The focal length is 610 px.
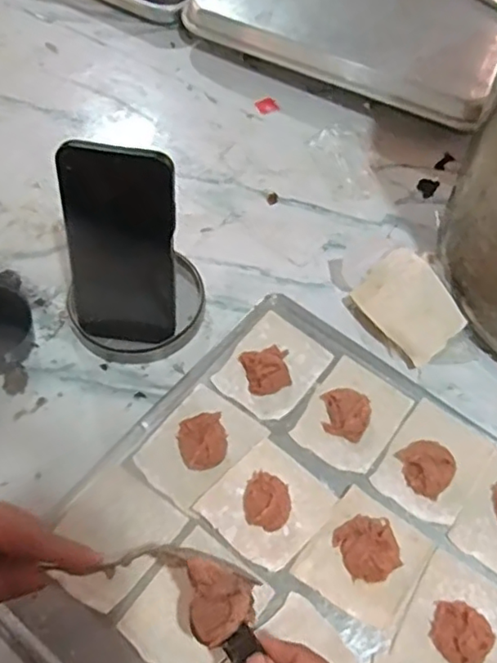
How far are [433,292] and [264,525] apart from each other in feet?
0.821

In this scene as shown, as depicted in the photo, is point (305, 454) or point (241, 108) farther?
point (241, 108)

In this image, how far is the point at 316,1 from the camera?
0.752m

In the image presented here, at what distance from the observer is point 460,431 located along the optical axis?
490 mm

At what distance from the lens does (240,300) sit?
0.565 m

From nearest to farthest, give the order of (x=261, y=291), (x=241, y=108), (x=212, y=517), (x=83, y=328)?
1. (x=212, y=517)
2. (x=83, y=328)
3. (x=261, y=291)
4. (x=241, y=108)

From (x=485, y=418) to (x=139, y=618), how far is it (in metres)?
0.311

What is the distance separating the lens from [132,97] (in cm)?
71.5

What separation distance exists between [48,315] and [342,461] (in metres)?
0.281

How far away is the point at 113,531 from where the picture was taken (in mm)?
447

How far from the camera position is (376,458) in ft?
1.572

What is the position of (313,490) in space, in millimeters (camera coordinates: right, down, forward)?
(51, 123, 470)

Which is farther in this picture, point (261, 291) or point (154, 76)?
point (154, 76)

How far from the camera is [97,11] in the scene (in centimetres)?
80.9

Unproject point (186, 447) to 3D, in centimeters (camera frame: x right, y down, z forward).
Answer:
(-4.5, 8.7, 46.2)

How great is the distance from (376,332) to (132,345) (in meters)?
0.216

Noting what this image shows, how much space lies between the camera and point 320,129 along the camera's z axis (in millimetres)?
698

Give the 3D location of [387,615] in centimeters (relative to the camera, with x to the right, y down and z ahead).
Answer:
(9.7, 19.8, 42.0)

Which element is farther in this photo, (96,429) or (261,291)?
(261,291)

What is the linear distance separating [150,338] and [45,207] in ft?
0.689

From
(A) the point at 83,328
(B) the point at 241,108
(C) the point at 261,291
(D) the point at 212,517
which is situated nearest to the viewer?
(D) the point at 212,517

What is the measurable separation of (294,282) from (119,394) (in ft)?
0.626

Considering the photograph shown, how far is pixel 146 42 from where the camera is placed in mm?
778
